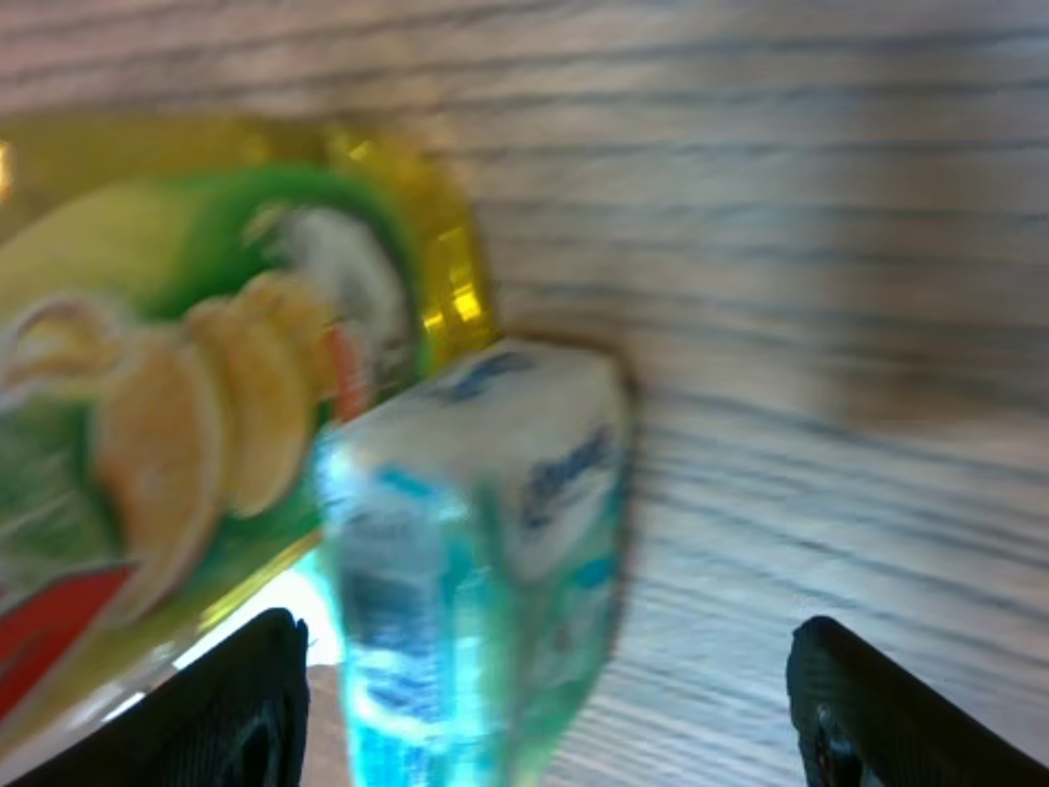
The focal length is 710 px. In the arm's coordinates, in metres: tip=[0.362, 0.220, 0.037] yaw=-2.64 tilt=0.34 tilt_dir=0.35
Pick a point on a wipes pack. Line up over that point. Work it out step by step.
Wipes pack: at (473, 477)
Where the gripper would land: (647, 491)
Error right in the picture ~ -0.011 m
Error up in the picture ~ 0.025 m
Picture right, in the arm's axes = (cos(yaw), sin(yaw)) = (cos(-2.64), sin(-2.64)) = (-0.877, -0.481)
Picture up, in the arm's axes = (-sin(yaw), cos(yaw)) = (0.481, -0.877)
Move = error right * picture right + error up * picture up = -0.011 * (-0.877, -0.481) + 0.025 * (0.481, -0.877) = (0.022, -0.017) m
Target = tip + move = (0.362, 0.220) + (0.022, -0.017) = (0.384, 0.203) m
Length of the move = sqrt(0.022**2 + (-0.017)**2) = 0.028 m
Lined up before the move (within 0.02 m)? 0.028 >= 0.02, so no
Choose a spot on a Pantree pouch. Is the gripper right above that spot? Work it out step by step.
Pantree pouch: at (175, 285)
Where the gripper would land: (647, 491)
Error right in the picture ~ -0.039 m
Error up in the picture ~ 0.050 m
Picture right, in the arm's axes = (cos(yaw), sin(yaw)) = (cos(-2.64), sin(-2.64)) = (-0.877, -0.481)
Picture up, in the arm's axes = (-sin(yaw), cos(yaw)) = (0.481, -0.877)
Move = error right * picture right + error up * picture up = -0.039 * (-0.877, -0.481) + 0.050 * (0.481, -0.877) = (0.058, -0.025) m
Target = tip + move = (0.362, 0.220) + (0.058, -0.025) = (0.420, 0.195) m
Length of the move = sqrt(0.058**2 + (-0.025)**2) = 0.063 m
Lined up (within 0.02 m)? 0.063 >= 0.02, so no
